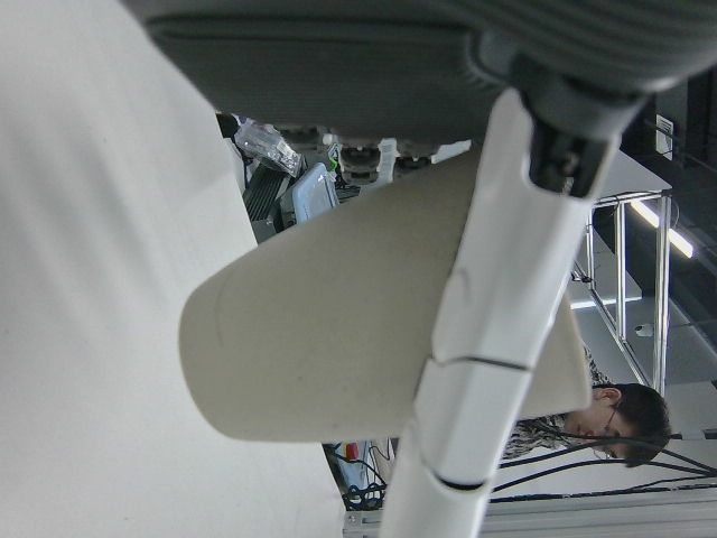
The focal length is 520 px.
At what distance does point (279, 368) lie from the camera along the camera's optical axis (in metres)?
0.123

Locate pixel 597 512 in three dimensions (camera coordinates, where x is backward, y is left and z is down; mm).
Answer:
(-626, -288, 298)

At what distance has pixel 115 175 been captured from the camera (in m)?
0.327

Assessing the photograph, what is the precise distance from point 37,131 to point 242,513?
0.321 metres

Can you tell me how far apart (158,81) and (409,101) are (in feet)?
1.203

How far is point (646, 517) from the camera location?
2.005 feet

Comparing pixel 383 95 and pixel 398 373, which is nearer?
pixel 383 95

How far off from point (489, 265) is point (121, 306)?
11.26 inches

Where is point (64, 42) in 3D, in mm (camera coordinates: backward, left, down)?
(-298, 171, -130)

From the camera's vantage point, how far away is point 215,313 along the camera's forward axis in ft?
0.435

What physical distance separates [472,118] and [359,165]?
77 mm

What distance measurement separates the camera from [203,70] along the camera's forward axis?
0.081 metres

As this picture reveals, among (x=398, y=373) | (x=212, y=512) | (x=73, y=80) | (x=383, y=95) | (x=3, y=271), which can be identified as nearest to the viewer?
(x=383, y=95)

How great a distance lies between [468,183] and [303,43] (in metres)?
0.053

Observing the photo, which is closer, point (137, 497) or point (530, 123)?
point (530, 123)

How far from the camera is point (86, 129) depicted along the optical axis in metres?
0.306

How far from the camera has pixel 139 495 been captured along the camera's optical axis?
305mm

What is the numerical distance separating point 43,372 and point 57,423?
26 mm

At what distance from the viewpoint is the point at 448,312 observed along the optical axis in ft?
0.291

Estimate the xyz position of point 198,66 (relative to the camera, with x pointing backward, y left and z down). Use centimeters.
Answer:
(-8.0, 2.5, -3.1)

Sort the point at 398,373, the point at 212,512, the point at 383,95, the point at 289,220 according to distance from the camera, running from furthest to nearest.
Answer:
the point at 289,220
the point at 212,512
the point at 398,373
the point at 383,95

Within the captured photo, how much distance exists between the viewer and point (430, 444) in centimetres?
9.2

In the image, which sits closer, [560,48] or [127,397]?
[560,48]
